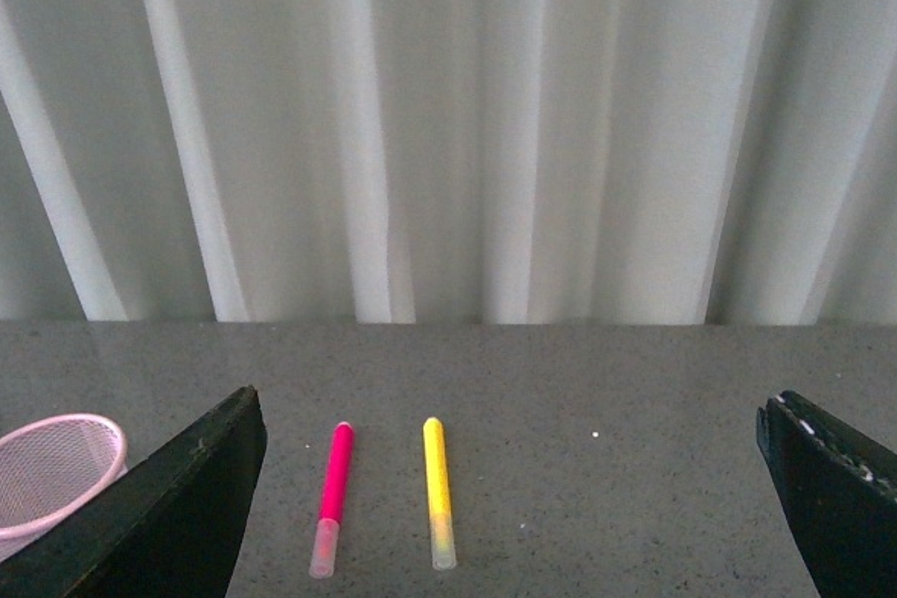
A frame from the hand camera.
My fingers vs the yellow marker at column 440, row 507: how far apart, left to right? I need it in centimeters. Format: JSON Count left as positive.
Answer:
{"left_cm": 1.7}
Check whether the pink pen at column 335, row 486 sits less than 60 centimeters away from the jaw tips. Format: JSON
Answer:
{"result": true}
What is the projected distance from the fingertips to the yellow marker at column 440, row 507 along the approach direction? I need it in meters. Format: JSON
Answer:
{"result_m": 0.216}
